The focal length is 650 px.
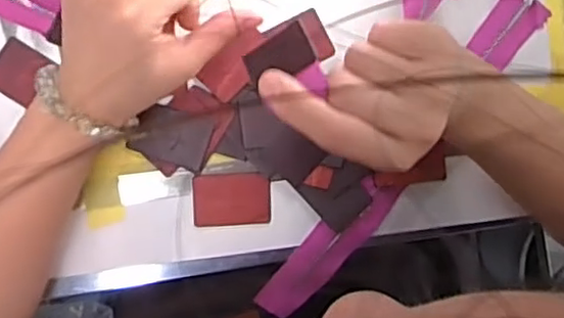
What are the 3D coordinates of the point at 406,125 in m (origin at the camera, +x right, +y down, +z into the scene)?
(0.058, -0.016, 0.301)

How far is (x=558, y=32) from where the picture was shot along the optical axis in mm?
460

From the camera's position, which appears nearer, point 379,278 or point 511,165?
point 511,165

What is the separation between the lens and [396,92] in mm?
300

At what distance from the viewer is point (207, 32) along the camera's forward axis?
0.365 m

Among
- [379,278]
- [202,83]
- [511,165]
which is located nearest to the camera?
[511,165]

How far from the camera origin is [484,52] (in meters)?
0.454

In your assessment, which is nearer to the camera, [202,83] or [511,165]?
[511,165]

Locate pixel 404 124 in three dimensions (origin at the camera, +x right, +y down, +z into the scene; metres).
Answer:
(0.057, -0.016, 0.301)

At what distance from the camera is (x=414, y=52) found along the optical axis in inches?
11.83

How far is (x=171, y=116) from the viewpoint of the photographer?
43.9cm

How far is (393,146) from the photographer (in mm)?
302

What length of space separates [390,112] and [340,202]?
15.6 centimetres

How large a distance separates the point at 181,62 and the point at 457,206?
0.222 meters

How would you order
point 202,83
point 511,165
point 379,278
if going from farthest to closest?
point 379,278, point 202,83, point 511,165

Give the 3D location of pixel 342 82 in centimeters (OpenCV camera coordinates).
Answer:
(2.9, -3.6, 30.4)

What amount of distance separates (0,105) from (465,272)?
0.422 meters

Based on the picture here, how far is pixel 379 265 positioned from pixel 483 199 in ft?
0.570

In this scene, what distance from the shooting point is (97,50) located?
1.160 ft

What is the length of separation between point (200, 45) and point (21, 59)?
139 mm

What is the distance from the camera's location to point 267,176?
0.448 metres

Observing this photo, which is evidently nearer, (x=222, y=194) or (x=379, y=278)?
(x=222, y=194)

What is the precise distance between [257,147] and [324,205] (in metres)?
0.060
